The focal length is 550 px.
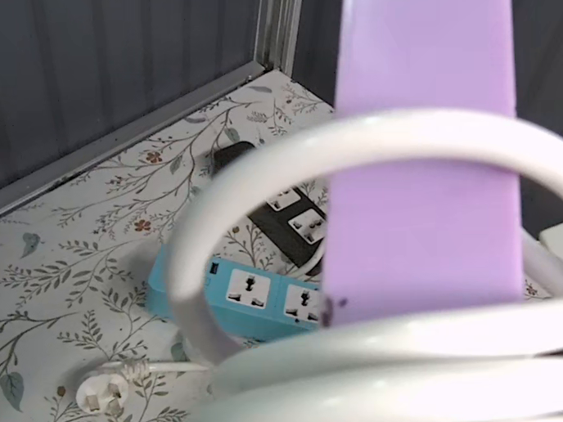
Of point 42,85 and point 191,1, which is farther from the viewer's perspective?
point 191,1

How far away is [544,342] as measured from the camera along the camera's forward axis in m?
0.070

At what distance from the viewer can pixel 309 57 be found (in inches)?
31.87

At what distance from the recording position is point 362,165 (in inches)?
3.32

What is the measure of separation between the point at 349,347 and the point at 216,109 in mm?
658

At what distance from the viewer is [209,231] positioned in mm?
90

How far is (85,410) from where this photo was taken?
1.429 feet

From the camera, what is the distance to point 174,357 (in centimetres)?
48.3

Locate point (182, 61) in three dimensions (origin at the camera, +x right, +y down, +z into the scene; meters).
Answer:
(-0.104, -0.158, 0.726)

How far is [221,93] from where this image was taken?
73.7cm

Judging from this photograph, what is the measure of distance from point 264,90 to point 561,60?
366 millimetres

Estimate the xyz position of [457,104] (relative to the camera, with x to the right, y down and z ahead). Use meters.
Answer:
(0.030, -0.017, 0.091)

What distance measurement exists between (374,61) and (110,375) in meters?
0.392

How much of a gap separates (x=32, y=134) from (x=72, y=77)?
0.064 metres

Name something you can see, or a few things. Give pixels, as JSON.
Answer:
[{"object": "white cord", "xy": [416, 399]}]

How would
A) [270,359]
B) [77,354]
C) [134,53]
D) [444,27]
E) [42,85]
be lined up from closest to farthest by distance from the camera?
[270,359] → [444,27] → [77,354] → [42,85] → [134,53]

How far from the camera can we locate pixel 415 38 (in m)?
0.099

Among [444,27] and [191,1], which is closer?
[444,27]
